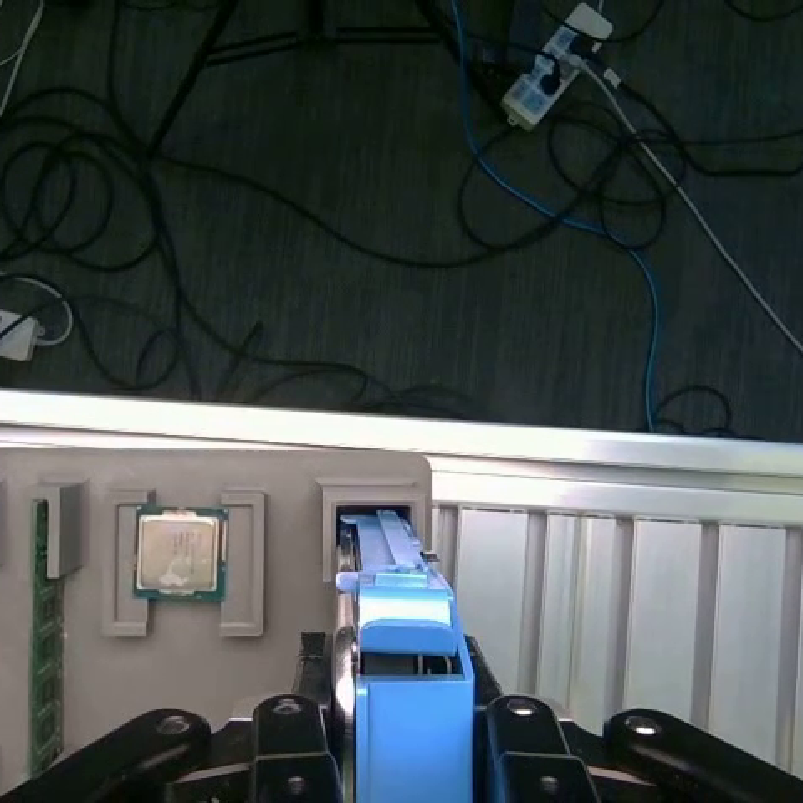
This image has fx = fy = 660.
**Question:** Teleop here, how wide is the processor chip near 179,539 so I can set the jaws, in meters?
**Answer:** 0.035

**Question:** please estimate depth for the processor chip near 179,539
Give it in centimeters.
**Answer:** 26.6

